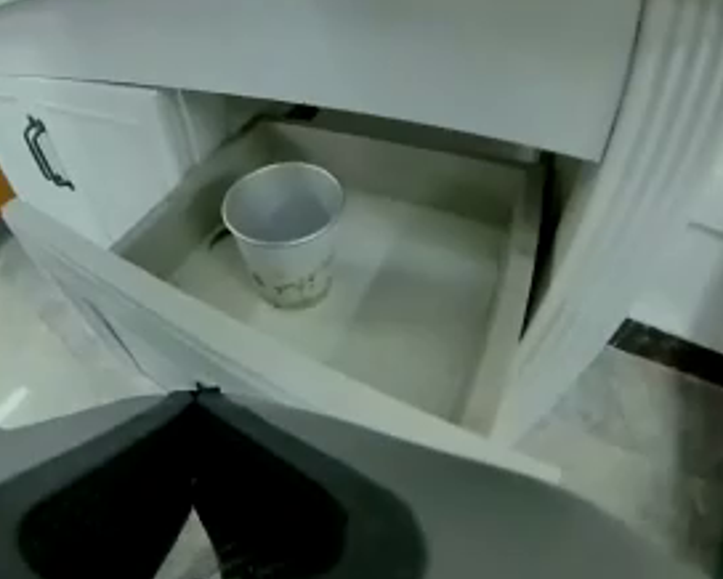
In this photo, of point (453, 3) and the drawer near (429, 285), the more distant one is the drawer near (429, 285).
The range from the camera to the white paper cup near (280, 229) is 29.9 centimetres.
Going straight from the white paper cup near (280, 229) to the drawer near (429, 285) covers 11.8 centimetres.
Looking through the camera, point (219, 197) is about 33.7 centimetres away.
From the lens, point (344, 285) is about 31.3 centimetres away.
